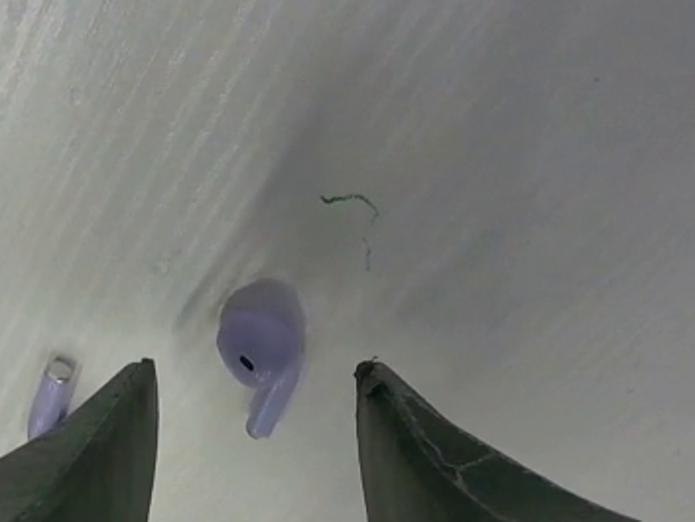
what is distance of the purple earbud at (260, 343) to the camera
(1) 9.7 cm (2) 14.6 cm
Answer: (2) 14.6 cm
Say how far the spot at pixel (442, 290) is from the purple earbud at (260, 343).
(1) 1.4 cm (2) 2.3 cm (3) 3.7 cm
Answer: (3) 3.7 cm
distance camera the spot at pixel (125, 312)
(1) 15.4 cm (2) 10.0 cm
Answer: (1) 15.4 cm
Which is more close to camera, the spot at pixel (392, 440) or the spot at pixel (36, 361)?
(1) the spot at pixel (392, 440) (2) the spot at pixel (36, 361)
Answer: (1) the spot at pixel (392, 440)
How far into the scene is the spot at pixel (528, 383), counting from the camera?
(1) 28.8 cm (2) 16.3 cm
Answer: (2) 16.3 cm
